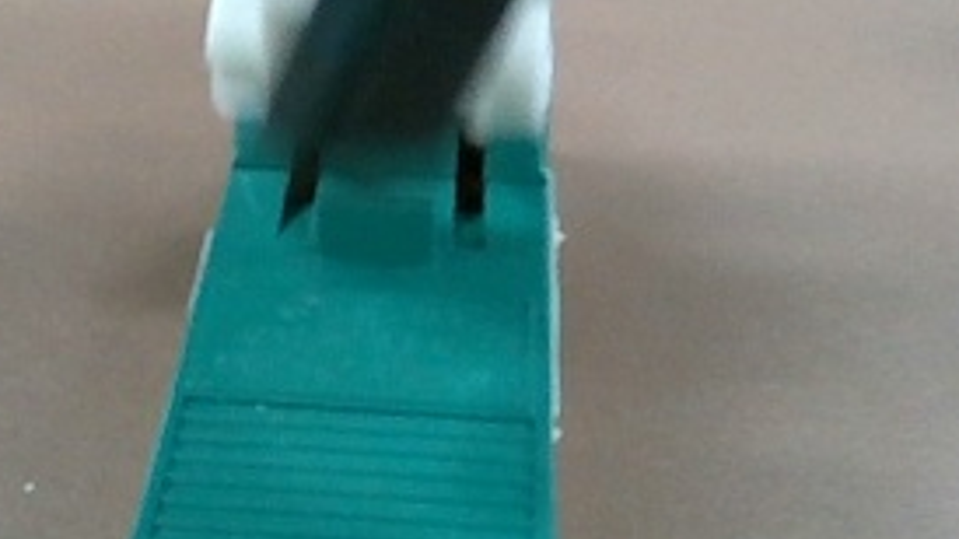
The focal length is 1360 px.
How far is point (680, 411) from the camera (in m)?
0.194
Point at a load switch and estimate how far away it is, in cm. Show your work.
Position in the image: (348, 463)
Edges: (160, 440), (555, 464)
Size in the image = √((555 − 160)² + (464 − 440)²) = 396 px
True size ≈ 4.2 cm
Distance from the camera = focal length × true size / size in the image = 1360 × 4.2 / 396 = 14.4 cm
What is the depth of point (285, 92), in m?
0.149
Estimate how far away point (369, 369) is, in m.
0.152
